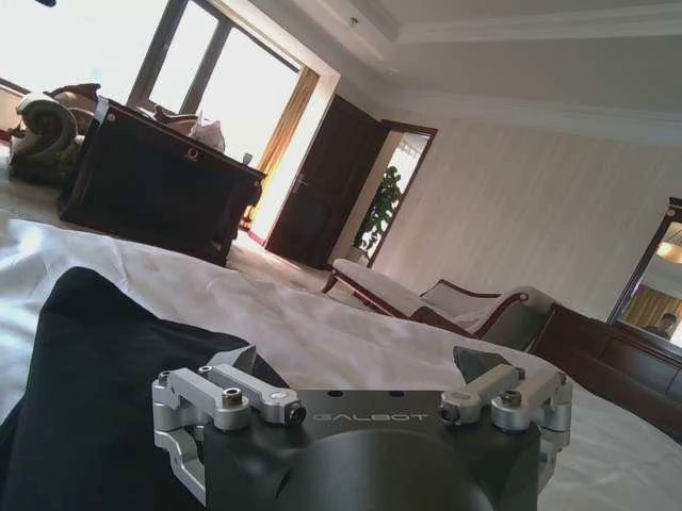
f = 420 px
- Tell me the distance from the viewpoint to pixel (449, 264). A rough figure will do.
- Pixel (449, 264) lies at roughly 4.1 metres from the camera.
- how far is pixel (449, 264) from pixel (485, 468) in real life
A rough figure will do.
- The straight-line distance between pixel (485, 468) and pixel (449, 264) is 4.1 metres.
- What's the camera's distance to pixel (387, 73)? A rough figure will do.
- The range from the camera to pixel (387, 73) is 4.7 metres.
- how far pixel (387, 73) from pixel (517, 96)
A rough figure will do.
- Measured point to point, pixel (387, 73) and pixel (517, 96) are 1.5 metres apart.
